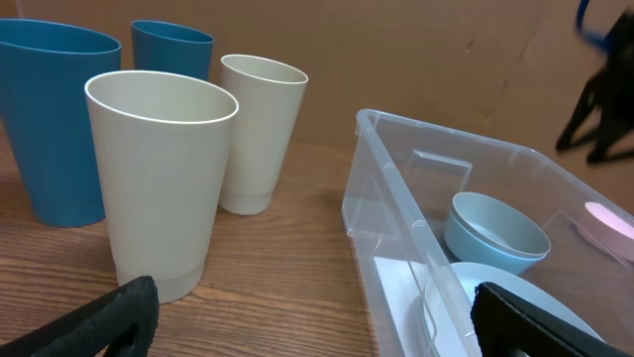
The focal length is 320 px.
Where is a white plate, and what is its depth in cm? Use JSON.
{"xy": [474, 273], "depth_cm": 34.2}
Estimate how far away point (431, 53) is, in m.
0.553
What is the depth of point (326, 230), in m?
0.399
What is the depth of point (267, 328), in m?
0.267
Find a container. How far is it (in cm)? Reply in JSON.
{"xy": [423, 162], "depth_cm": 43.7}
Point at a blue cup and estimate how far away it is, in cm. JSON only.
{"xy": [55, 55], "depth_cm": 22.1}
